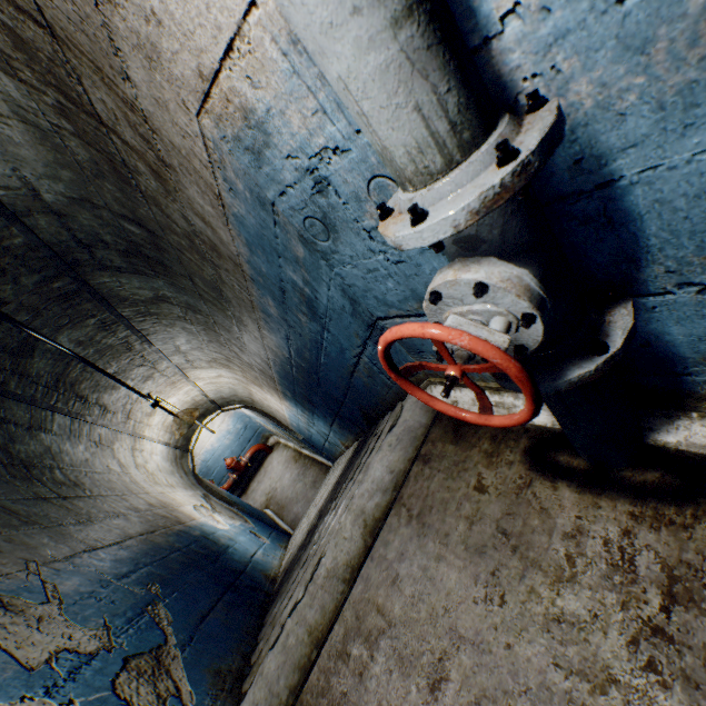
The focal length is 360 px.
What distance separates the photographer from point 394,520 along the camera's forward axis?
162 cm

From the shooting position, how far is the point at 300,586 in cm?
192

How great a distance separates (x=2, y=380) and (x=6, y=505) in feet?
2.67

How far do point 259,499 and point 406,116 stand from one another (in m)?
9.75

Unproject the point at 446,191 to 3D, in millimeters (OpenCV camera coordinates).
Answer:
(170, -293, 647)

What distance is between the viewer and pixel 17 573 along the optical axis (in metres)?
1.58

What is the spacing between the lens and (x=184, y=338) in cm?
363

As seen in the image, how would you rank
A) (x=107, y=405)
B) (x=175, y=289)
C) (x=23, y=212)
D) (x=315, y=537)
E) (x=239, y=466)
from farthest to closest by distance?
(x=239, y=466) → (x=107, y=405) → (x=175, y=289) → (x=315, y=537) → (x=23, y=212)

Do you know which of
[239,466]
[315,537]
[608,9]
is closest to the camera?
[608,9]

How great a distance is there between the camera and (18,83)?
1.36m

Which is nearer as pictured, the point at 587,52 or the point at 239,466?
the point at 587,52

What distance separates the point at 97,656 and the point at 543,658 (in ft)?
5.37

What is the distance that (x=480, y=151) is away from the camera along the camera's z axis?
2.03ft

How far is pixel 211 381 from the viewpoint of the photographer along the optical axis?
16.5 ft

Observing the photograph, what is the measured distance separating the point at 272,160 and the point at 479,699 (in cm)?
175

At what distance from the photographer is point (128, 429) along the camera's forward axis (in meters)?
3.94

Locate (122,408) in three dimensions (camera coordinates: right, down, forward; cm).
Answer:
(-243, 59, 376)

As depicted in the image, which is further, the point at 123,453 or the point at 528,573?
the point at 123,453

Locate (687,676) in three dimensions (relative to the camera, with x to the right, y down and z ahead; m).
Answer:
(0.78, 0.76, 0.83)

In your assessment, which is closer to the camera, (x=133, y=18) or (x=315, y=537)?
(x=133, y=18)

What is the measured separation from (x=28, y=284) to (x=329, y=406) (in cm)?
244

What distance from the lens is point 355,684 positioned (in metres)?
1.28

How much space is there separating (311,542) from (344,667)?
126cm
